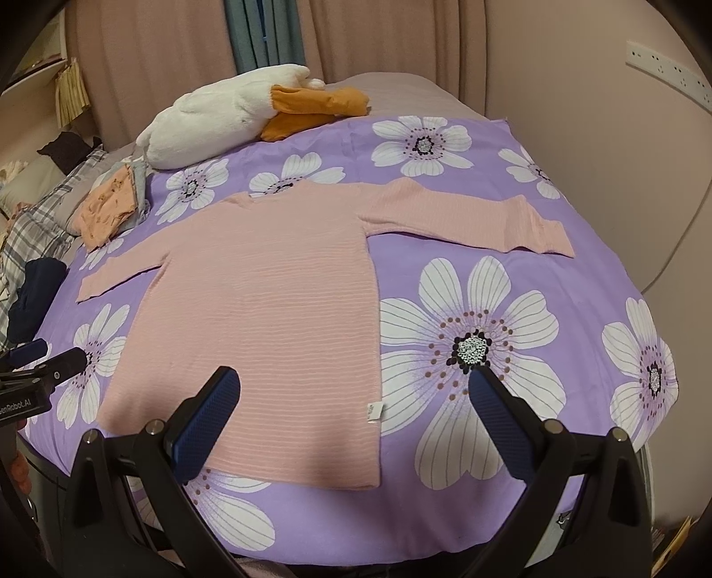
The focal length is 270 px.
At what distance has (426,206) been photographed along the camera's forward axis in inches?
16.24

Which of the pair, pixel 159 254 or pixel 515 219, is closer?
pixel 515 219

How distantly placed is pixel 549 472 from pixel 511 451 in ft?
0.08

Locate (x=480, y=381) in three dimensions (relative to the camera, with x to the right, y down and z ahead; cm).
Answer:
(5.1, 3.7, 10.0)

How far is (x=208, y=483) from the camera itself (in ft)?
0.61

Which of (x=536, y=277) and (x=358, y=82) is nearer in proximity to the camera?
(x=536, y=277)

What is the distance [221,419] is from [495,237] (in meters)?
0.39

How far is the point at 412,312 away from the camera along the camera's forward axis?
29.8 centimetres

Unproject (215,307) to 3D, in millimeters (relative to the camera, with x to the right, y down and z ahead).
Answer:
(-186, 21, 326)

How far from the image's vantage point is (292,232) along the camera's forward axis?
1.303ft

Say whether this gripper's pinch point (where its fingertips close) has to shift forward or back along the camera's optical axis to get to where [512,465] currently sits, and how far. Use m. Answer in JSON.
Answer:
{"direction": "back", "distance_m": 0.063}

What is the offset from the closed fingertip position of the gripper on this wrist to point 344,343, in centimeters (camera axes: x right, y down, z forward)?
(-1.4, 1.8, 15.1)

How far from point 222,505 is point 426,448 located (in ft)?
0.66

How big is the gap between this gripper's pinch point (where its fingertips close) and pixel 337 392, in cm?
13.3

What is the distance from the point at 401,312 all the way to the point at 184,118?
0.68 metres

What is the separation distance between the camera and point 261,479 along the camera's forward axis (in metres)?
0.19

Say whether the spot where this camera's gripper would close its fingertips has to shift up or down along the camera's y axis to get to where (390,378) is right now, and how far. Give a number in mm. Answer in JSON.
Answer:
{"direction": "down", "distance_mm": 47}

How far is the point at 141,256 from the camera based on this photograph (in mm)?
437

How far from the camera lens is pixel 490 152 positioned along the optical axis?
53.8cm

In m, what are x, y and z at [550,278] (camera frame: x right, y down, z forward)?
(0.256, -0.017, 0.296)

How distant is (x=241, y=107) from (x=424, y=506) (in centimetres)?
76.1

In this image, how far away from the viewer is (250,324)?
304 millimetres

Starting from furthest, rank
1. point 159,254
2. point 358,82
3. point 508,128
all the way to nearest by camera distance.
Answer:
point 358,82 > point 508,128 > point 159,254

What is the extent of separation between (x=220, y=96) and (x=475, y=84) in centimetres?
125.4

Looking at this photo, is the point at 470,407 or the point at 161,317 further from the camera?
the point at 161,317

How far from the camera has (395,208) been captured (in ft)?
1.35

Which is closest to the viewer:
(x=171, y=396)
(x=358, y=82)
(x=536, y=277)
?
(x=171, y=396)
